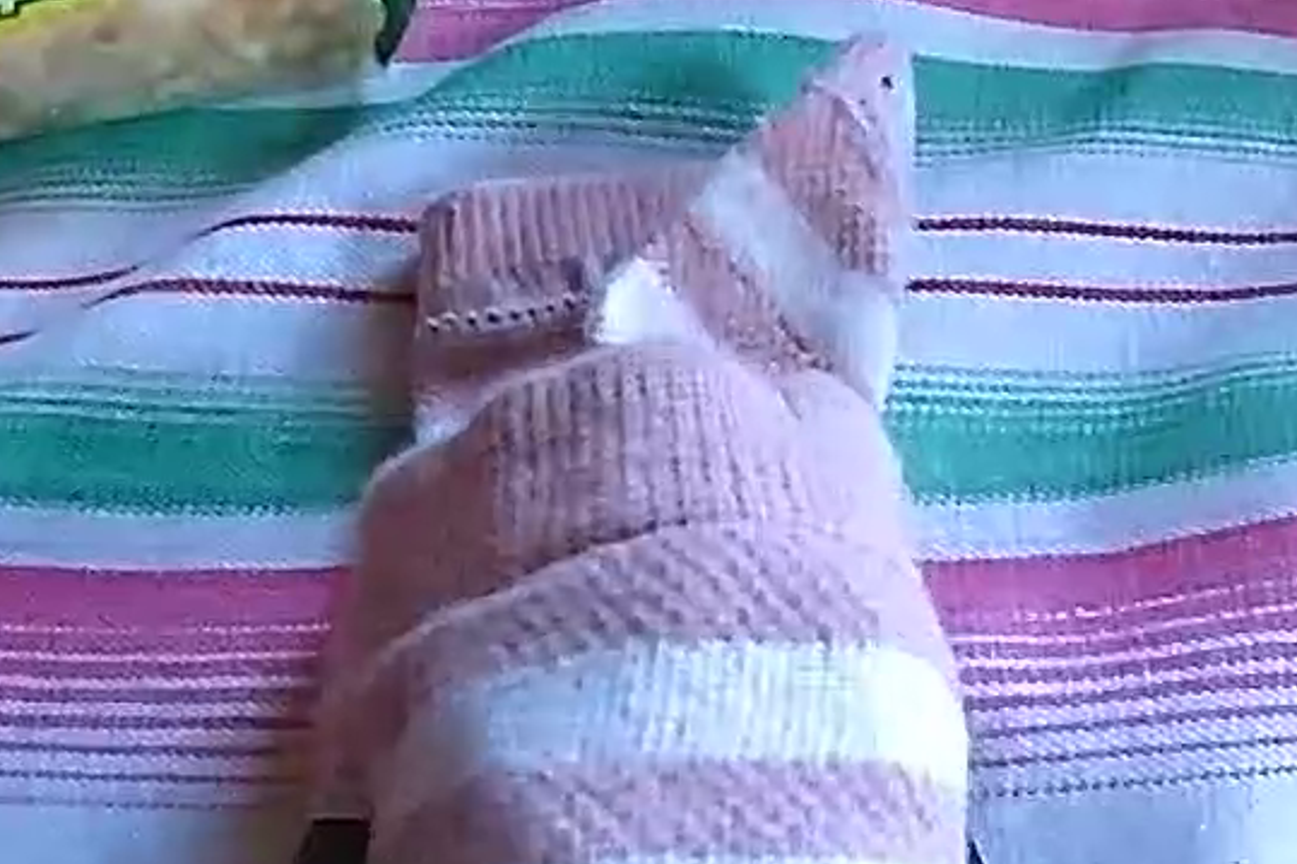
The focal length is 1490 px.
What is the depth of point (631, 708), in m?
0.092
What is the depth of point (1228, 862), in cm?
12.3
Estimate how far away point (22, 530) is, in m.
0.143
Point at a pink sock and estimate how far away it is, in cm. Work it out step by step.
Pixel: (636, 682)
Edge pixels: (365, 799), (962, 805)
Apparent size = √((962 − 365)² + (805 − 799)²) = 597 px
Real size ≈ 4.0 cm
Depth = focal length × real size ÷ apparent size = 1490 × 4.0 ÷ 597 = 10.0 cm
